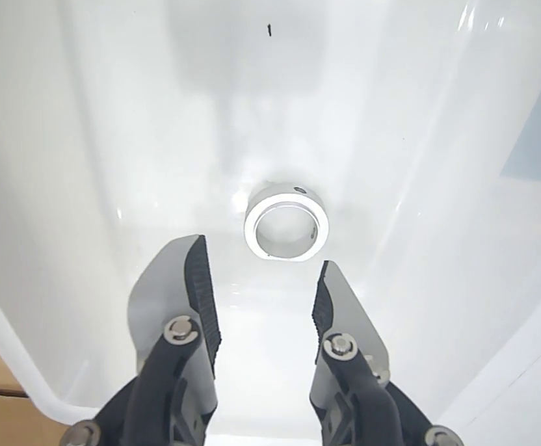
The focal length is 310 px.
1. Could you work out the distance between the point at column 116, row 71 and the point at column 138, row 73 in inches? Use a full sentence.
Measured point to point, the point at column 116, row 71 and the point at column 138, row 73 are 0.4 in apart.
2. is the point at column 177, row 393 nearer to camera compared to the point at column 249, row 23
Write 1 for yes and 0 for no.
1
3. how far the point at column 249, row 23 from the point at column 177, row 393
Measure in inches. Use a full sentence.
From the point at column 249, row 23 to the point at column 177, row 393 it is 5.8 in.
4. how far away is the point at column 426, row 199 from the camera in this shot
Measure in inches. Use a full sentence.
In this image, the depth of the point at column 426, row 199 is roughly 7.5 in.
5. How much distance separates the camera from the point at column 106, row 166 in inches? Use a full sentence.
From the look of it, the point at column 106, row 166 is 6.8 in from the camera.
